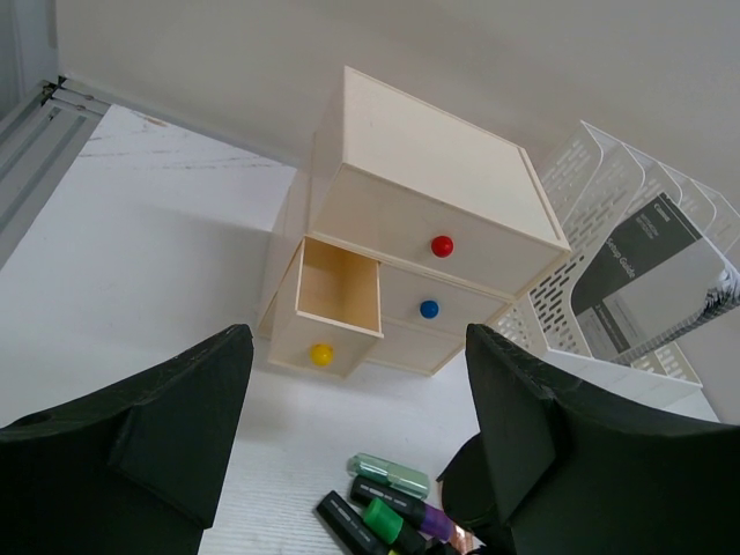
Trimming the picture from its right side, which would disappear sooner: the yellow knob seen at <322, 353> or the red knob seen at <443, 245>? The red knob
Trimming a strip off just one side edge, which side, right or left, would you crop to cut out the red knob seen at <443, 245> but keep the yellow knob seen at <322, 353>? Right
